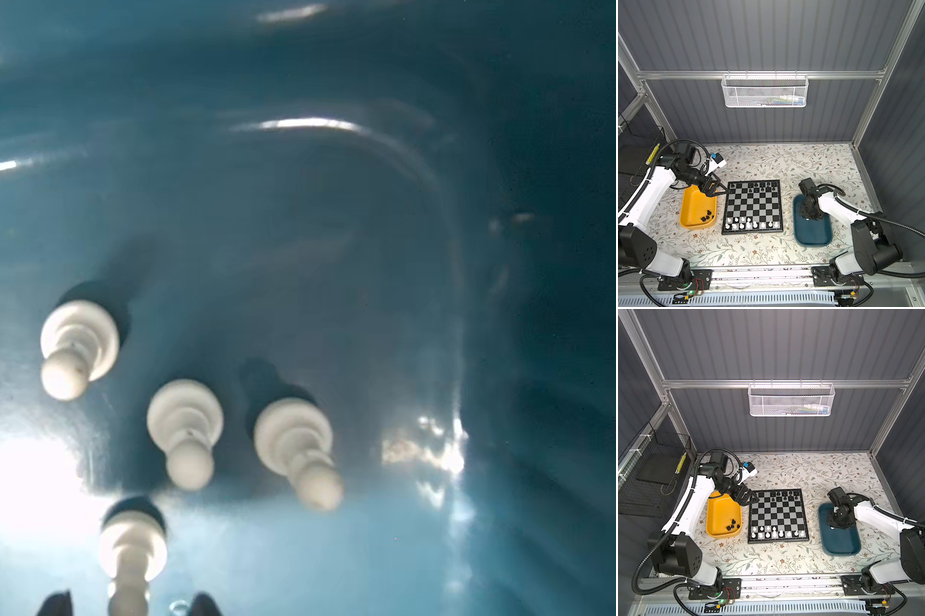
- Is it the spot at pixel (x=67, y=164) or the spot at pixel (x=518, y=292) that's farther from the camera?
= spot at pixel (x=518, y=292)
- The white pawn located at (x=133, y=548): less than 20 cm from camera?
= yes
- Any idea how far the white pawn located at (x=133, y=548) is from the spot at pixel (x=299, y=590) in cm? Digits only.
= 4
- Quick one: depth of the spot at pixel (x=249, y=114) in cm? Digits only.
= 9
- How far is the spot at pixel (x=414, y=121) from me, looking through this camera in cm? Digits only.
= 10
